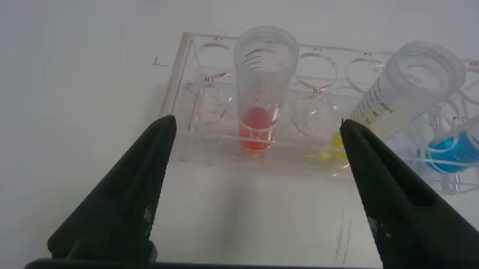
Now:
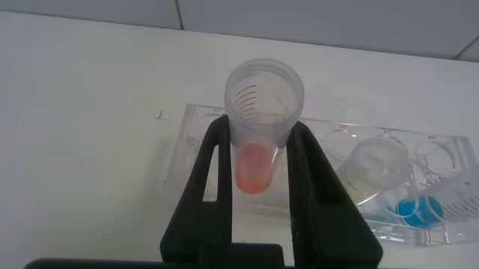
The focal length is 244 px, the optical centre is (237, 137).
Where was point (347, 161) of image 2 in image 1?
[380, 80]
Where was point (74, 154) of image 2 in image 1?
[63, 106]
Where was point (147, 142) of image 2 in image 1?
[142, 91]
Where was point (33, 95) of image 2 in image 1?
[13, 45]
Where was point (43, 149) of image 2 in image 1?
[29, 101]
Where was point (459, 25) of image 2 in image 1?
out of view
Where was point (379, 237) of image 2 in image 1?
hidden
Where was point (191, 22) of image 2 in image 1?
out of view
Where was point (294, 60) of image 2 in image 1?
out of view
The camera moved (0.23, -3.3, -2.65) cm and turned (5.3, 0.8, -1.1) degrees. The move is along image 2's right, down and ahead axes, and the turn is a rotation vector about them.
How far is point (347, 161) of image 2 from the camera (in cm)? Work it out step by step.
Same point in image 1: (380, 80)
Lens distortion: small
With the camera's turn undone = (380, 80) rotated by (-5.3, -0.8, 1.1) degrees = (374, 106)
Disparity in y = 106 - 161 = -55 px
Pixels from centre = 106 - 137 = -31 px
Depth = (focal length * move down - pixels from centre * move ahead) / disparity = (244 * (-3.3) - (-31) * (-2.65)) / (-55) = (-805.2 - 82.15) / (-55) = -887.35 / (-55) = 16.1 cm
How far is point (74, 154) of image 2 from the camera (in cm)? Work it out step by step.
Same point in image 1: (63, 106)
Lens distortion: small
With the camera's turn undone = (63, 106) rotated by (-5.3, -0.8, 1.1) degrees = (60, 125)
Disparity in y = 125 - 154 = -29 px
Pixels from centre = 125 - 137 = -12 px
Depth = (focal length * move down - pixels from centre * move ahead) / disparity = (244 * (-3.3) - (-12) * (-2.65)) / (-29) = (-805.2 - 31.8) / (-29) = -837 / (-29) = 28.9 cm
